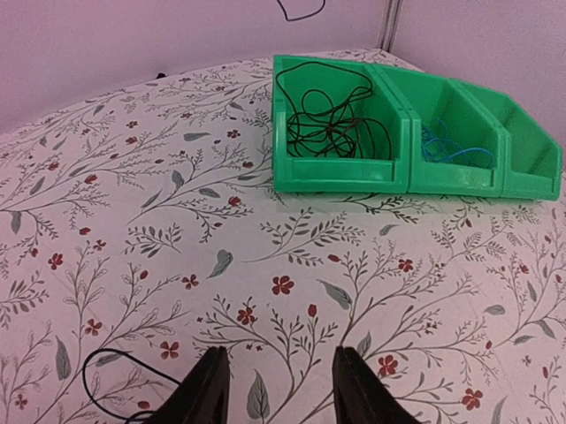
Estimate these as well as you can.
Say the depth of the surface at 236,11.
It's roughly 47.4 cm from the lens.
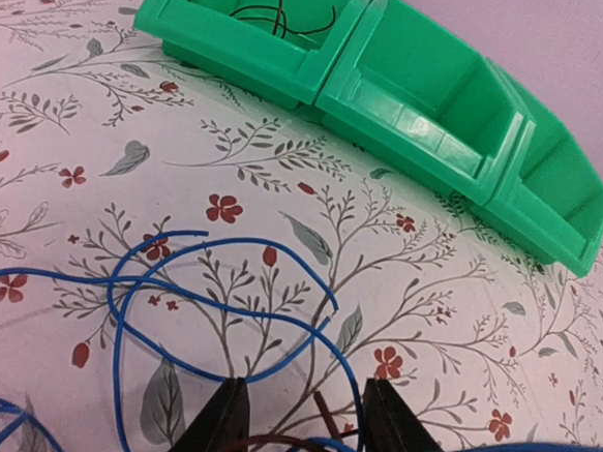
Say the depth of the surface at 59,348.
It's roughly 8.9 cm from the lens.
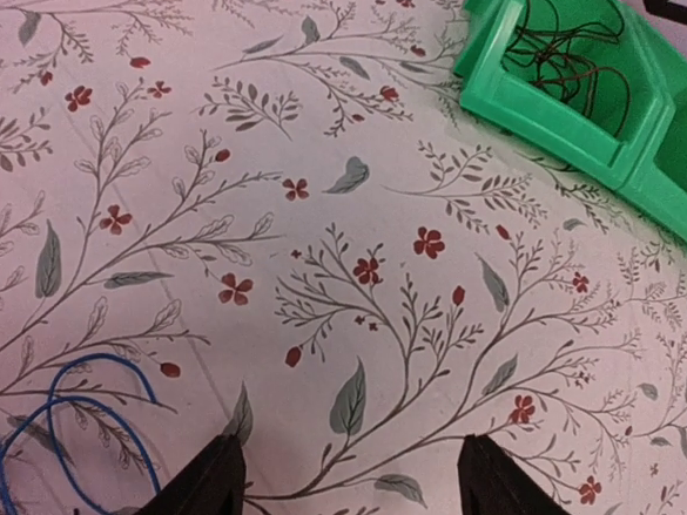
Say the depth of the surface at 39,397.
It's roughly 12.2 cm from the lens.
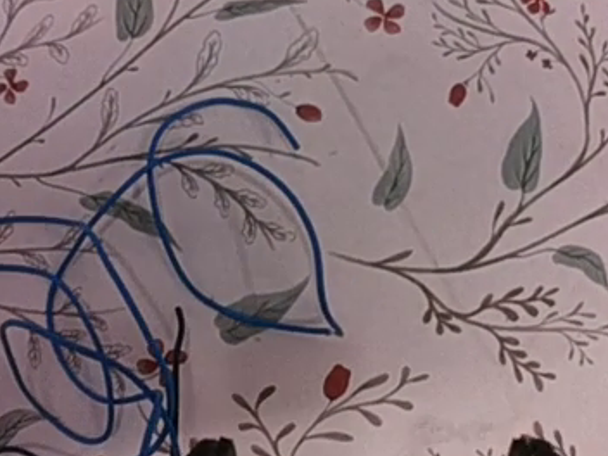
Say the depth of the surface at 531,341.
It's roughly 18.3 cm from the lens.
